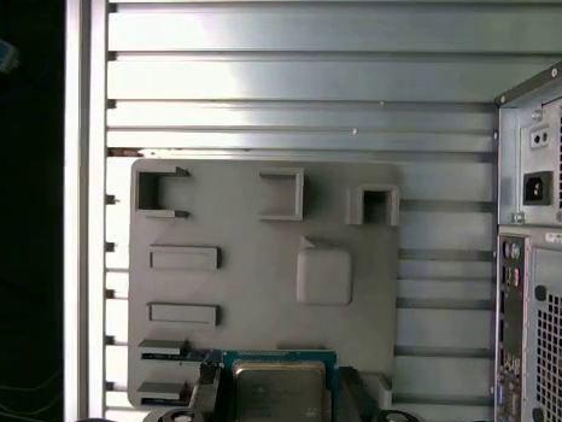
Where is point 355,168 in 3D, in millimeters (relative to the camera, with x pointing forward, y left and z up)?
(387, -59, 34)

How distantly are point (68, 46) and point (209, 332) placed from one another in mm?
266

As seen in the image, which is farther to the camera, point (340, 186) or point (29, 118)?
point (29, 118)

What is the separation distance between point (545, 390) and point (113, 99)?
1.263 feet

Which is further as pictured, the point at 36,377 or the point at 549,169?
the point at 36,377

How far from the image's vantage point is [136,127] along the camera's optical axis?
397 millimetres

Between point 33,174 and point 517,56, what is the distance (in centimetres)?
117.1

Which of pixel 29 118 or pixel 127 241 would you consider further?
pixel 29 118

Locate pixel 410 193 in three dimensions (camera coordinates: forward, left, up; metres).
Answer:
(0.391, -0.104, 0.014)

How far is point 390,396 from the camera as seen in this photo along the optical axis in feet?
1.156

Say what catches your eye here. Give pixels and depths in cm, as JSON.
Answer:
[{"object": "cpu", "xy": [281, 412], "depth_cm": 15.1}, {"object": "tray", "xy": [236, 285], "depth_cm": 38.5}]

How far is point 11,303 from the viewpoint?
122.0 centimetres

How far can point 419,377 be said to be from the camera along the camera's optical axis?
0.388m

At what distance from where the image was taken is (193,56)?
15.59 inches

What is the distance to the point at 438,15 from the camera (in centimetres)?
39.1

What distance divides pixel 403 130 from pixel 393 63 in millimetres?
55

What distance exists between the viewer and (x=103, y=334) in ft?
1.293

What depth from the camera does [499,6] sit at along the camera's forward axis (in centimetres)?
39.0
